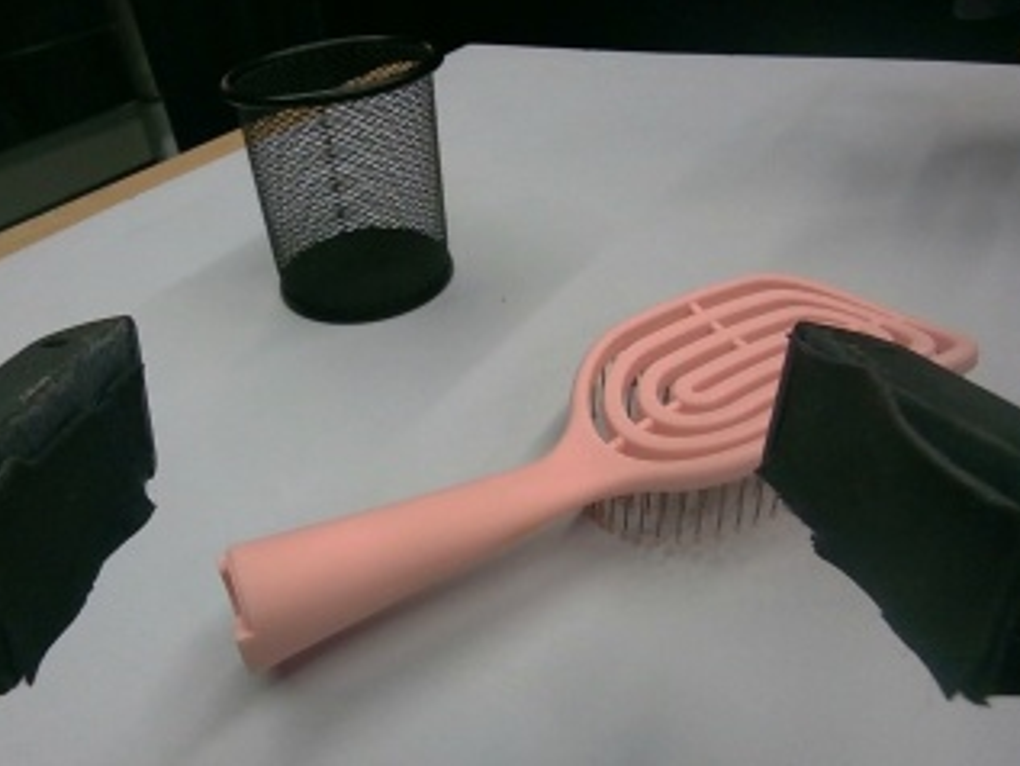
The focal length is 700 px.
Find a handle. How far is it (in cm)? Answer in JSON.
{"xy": [313, 577], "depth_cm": 16.1}
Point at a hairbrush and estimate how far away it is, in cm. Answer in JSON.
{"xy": [674, 387], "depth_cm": 20.1}
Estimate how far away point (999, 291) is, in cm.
28.0
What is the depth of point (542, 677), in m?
0.171
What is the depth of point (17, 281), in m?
0.382
